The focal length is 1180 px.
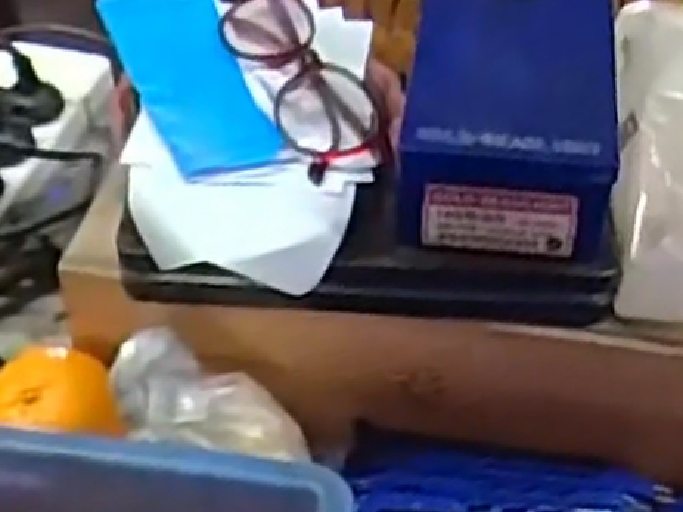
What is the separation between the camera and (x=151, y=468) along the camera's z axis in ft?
1.653

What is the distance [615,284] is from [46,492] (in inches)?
10.42

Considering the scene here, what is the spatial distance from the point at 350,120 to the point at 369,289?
0.260 ft

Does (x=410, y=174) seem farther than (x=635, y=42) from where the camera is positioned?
No

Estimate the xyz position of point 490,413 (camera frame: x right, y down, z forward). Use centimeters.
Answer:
(7.2, 7.6, 56.5)

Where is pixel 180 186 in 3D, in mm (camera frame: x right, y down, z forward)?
(-67, -29, 499)

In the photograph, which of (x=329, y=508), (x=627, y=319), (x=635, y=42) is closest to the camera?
(x=329, y=508)

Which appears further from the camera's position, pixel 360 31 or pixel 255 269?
pixel 360 31

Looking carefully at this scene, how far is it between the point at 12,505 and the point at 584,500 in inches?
10.17

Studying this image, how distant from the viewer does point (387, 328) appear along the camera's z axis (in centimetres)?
54.1

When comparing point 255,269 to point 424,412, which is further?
point 424,412

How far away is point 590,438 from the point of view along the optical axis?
559 mm

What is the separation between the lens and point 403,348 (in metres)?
0.543

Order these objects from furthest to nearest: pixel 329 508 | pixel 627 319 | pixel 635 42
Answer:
pixel 635 42, pixel 627 319, pixel 329 508

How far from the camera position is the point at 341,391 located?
56.8 cm

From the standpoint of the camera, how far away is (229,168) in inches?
19.97

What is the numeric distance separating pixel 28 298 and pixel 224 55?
202 mm

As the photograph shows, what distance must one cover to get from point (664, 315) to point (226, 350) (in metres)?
0.206

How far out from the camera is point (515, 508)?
1.752 ft

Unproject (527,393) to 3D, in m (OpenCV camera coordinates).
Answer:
(0.087, 0.064, 0.544)

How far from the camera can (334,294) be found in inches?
20.70

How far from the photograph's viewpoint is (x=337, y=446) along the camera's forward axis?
0.587 meters

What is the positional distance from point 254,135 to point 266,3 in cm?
10.2
